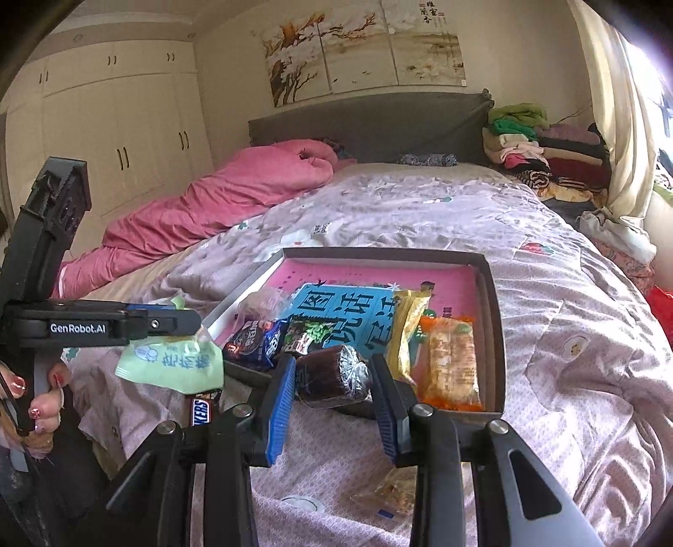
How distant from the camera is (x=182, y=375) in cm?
14.6

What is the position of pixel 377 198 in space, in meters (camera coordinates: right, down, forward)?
(0.130, -0.282, 0.718)

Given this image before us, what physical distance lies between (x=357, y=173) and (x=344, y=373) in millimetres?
1546

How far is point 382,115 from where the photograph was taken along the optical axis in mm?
1688

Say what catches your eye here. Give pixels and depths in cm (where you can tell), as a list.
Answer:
- shallow pink-lined box [488, 295]: 24.5 cm
- pink quilt [219, 202]: 72.4 cm
- dark brown wrapped cake [332, 377]: 10.8 cm
- clear-wrapped snack [393, 495]

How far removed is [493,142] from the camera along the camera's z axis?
4.157ft

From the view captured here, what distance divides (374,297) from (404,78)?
2.27m

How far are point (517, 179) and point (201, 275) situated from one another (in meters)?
1.61

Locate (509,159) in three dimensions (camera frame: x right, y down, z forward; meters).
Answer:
(1.079, -0.826, 1.152)

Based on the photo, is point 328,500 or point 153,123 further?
point 153,123

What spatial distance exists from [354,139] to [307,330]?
6.830 feet

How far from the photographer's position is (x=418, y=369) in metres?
0.20

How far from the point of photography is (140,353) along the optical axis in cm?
13.6

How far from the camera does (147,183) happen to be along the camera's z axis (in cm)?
180.7

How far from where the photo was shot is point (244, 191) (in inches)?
29.85

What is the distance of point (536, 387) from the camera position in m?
0.17

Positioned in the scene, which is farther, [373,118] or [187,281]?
[373,118]
